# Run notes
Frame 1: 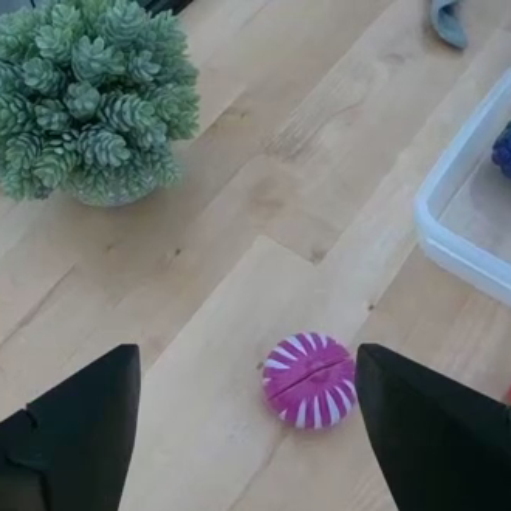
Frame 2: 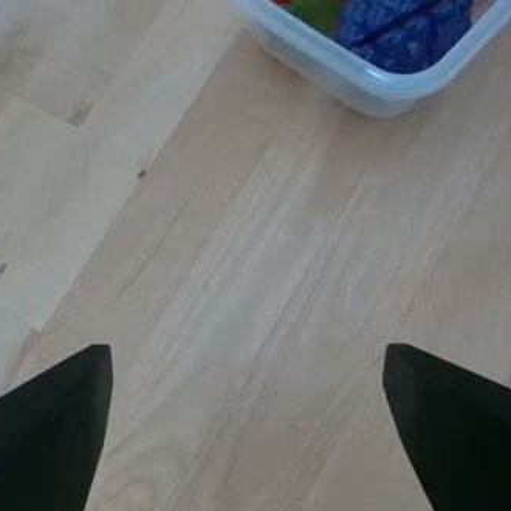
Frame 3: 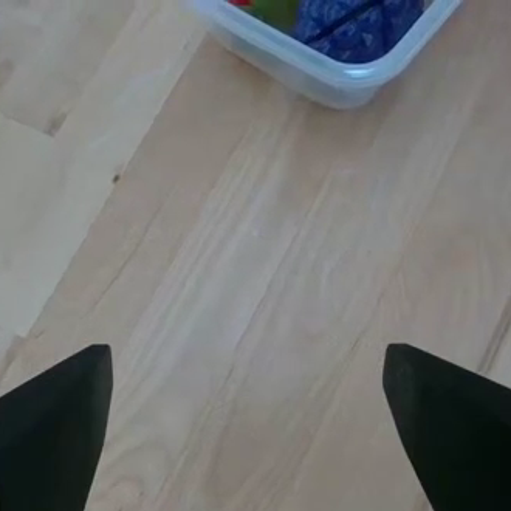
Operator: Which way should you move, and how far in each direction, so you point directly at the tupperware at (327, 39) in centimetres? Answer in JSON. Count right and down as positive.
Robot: {"right_cm": 3.8, "down_cm": -7.9}
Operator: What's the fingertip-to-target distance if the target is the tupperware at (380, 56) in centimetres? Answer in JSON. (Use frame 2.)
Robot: {"value_cm": 15.0}
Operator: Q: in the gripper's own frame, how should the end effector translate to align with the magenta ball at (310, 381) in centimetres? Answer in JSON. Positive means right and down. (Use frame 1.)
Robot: {"right_cm": 4.6, "down_cm": 8.9}
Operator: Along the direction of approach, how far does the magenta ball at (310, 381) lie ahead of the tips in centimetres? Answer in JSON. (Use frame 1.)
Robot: {"value_cm": 14.4}
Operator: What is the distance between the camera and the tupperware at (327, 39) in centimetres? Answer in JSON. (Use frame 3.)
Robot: {"value_cm": 20.2}
